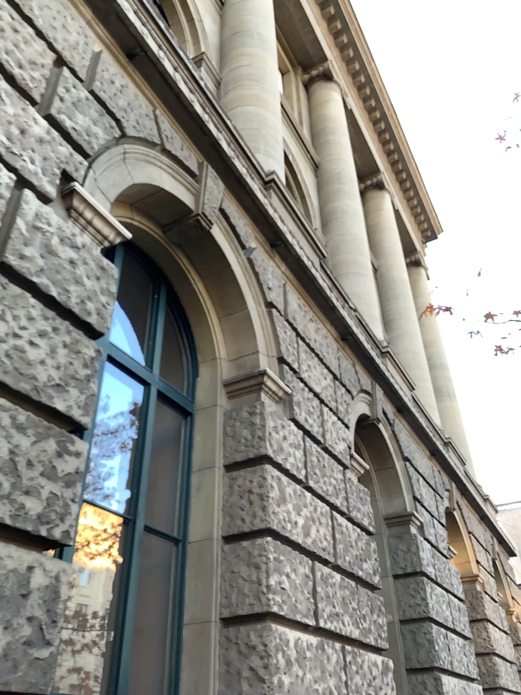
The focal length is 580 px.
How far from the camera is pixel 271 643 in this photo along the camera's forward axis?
3.65 meters

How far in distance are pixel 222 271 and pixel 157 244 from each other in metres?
0.59

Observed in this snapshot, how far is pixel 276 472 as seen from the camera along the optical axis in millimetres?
4336

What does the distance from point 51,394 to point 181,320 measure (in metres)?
2.42

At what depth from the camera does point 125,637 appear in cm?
319

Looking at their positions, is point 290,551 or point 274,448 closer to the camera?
point 290,551

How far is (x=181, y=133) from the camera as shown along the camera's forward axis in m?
4.42

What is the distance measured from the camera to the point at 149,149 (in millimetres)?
3998

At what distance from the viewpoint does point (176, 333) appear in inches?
184

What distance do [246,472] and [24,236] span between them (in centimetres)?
227

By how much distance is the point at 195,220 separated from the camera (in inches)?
178

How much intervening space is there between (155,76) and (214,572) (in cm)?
346

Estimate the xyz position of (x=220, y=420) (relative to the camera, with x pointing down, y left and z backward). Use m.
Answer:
(0.61, 0.30, -4.44)

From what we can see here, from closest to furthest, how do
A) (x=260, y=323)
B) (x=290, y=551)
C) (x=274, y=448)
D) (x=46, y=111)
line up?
1. (x=46, y=111)
2. (x=290, y=551)
3. (x=274, y=448)
4. (x=260, y=323)

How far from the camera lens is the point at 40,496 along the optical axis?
7.28 feet

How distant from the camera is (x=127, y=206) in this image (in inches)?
162

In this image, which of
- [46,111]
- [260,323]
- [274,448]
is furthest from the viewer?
[260,323]

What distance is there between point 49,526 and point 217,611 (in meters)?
1.80

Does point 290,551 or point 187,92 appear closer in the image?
point 290,551

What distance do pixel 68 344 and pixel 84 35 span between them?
2174 millimetres

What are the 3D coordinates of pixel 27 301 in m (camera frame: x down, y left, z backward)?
(-0.17, 0.99, -2.47)

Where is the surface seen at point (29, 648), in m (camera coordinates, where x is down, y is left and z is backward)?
(1.06, 0.79, -2.00)
